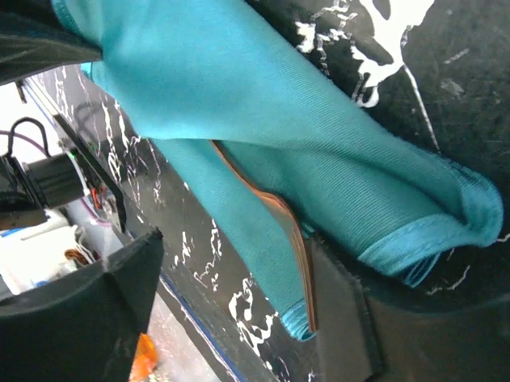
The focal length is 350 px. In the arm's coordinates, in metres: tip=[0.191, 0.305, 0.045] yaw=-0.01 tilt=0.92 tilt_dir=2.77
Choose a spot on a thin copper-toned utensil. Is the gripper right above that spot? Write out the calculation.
Thin copper-toned utensil: pixel (279, 209)
Spot straight below the gripper: (268, 219)
Gap right in the image: about 0.015 m
Gap up in the image: about 0.017 m
Image right, in the arm's axes = (cos(yaw), sin(yaw)) = (cos(-0.01), sin(-0.01)) = (1.000, -0.010)
Image up, in the arm's axes = (-sin(yaw), cos(yaw)) = (0.010, 1.000)
Move = gap right * image right + gap up * image up = 0.015 * (1.000, -0.010) + 0.017 * (0.010, 1.000) = (0.015, 0.017) m
Target = tip + move = (0.191, 0.305) + (0.015, 0.017) = (0.206, 0.322) m
Distance to move = sqrt(0.015^2 + 0.017^2) = 0.023 m
Lined up (within 0.02 m)? 0.023 >= 0.02, so no
